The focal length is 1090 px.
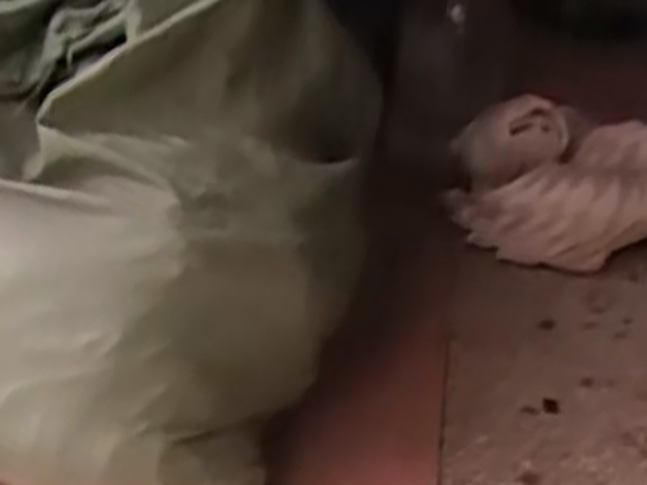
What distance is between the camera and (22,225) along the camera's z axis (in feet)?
3.85

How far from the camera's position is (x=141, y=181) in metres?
1.14

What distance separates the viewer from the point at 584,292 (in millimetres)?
1791

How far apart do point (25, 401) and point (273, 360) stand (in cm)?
28.7

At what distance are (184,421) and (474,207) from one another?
0.83 meters

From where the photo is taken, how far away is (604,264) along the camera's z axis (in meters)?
1.83

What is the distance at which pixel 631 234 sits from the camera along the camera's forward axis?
6.031ft

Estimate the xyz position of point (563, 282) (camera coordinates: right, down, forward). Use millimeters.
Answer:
(396, 66, 1799)

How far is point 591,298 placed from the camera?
1789 millimetres

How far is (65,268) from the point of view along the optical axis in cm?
115.9

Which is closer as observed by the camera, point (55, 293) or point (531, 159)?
point (55, 293)

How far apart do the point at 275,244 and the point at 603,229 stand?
0.82 metres

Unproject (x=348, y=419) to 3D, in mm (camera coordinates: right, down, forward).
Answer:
(31, 218, 1342)

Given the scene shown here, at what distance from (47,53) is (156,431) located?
0.45 meters

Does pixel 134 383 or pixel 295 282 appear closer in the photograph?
pixel 134 383

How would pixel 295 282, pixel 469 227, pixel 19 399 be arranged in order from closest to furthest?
pixel 19 399, pixel 295 282, pixel 469 227

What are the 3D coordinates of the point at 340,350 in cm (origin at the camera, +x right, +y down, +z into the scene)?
(2.1, 13.3, 134.5)

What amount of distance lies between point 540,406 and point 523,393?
3.0 cm

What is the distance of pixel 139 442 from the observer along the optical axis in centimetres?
109.9

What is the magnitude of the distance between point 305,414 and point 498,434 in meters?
0.28

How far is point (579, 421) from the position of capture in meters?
1.46

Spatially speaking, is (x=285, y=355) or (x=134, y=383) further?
(x=285, y=355)

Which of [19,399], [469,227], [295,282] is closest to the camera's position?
[19,399]
